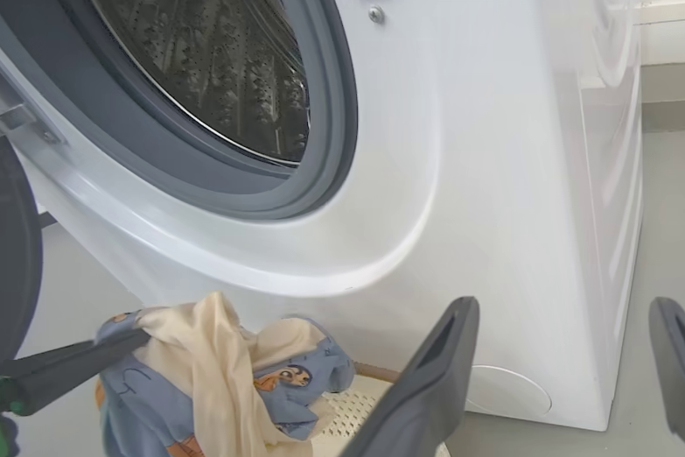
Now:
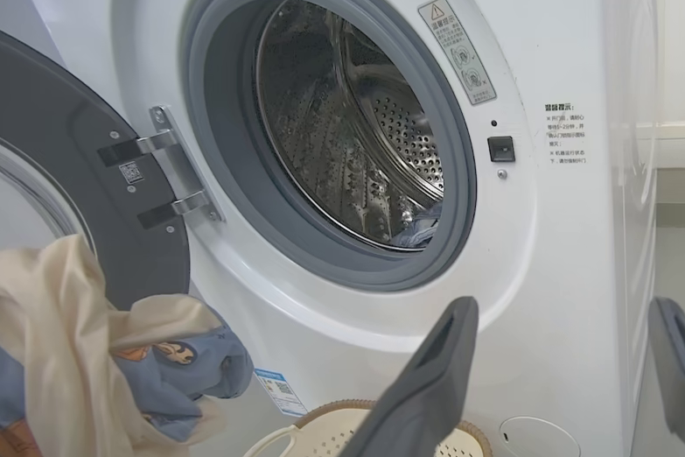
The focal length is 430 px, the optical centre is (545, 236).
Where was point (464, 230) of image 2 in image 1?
[347, 120]
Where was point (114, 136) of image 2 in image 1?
out of view
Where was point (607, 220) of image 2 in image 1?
[543, 74]
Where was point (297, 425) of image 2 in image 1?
hidden
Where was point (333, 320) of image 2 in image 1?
[231, 261]
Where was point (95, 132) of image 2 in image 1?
out of view
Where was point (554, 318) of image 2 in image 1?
[490, 239]
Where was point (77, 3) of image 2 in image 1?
out of view
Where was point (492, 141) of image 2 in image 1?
out of view
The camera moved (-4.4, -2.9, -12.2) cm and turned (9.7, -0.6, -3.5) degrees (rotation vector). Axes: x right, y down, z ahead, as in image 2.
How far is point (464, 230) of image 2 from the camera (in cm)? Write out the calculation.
Same point in image 1: (347, 120)
Lens distortion: small
Corrected for the turn = (347, 120) rotated by (-9.7, 0.6, 3.5) degrees = (364, 185)
Shift in x = 364 - 464 = -100 px
Pixels from centre = 364 - 545 = -181 px
Depth = (focal length * move right - pixels from centre * move ahead) / shift = (430 * (-4.4) - (-181) * (-12.2)) / (-100) = (-1892 - 2208.2) / (-100) = -4100.2 / (-100) = 41.0 cm
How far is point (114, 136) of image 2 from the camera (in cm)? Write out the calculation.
Same point in image 1: out of view, so can't triangulate
Estimated depth ≈ 39.8 cm
